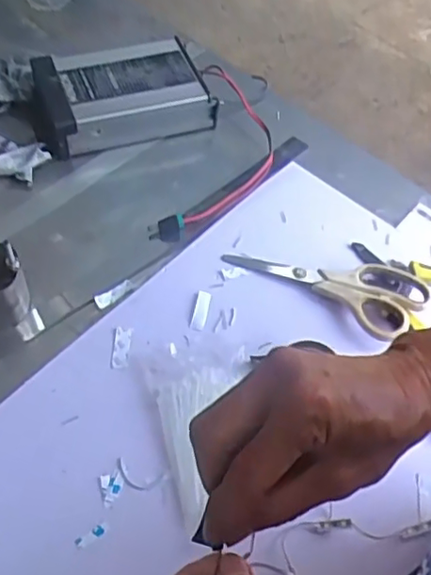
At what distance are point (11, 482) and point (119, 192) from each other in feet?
1.032

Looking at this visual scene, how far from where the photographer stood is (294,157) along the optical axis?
66.1cm

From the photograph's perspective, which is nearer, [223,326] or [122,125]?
[223,326]

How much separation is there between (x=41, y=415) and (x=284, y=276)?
0.249 metres

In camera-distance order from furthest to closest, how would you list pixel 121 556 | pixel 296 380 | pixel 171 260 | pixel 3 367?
1. pixel 171 260
2. pixel 3 367
3. pixel 121 556
4. pixel 296 380

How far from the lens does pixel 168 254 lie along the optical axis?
59.3 centimetres

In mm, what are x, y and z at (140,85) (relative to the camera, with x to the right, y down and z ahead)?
(-83, -223, 684)

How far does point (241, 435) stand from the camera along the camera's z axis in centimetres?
29.0

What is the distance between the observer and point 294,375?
28.1 centimetres

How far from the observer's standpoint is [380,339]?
20.93 inches

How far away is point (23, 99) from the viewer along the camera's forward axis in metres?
0.707

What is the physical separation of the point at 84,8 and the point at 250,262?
1.638 ft

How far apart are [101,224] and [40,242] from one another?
61mm

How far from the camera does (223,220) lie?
61.8 centimetres

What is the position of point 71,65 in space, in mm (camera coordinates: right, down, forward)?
(-162, -249, 696)

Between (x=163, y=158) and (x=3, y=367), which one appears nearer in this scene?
(x=3, y=367)

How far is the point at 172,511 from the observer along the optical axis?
0.453m

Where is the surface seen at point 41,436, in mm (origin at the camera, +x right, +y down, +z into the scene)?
(-135, 116, 479)

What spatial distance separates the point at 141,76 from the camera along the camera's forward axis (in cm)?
68.9

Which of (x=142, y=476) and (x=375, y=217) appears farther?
(x=375, y=217)

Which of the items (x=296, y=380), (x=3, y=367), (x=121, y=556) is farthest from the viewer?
(x=3, y=367)

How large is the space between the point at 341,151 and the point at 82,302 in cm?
32.7

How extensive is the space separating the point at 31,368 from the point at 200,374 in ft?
0.475
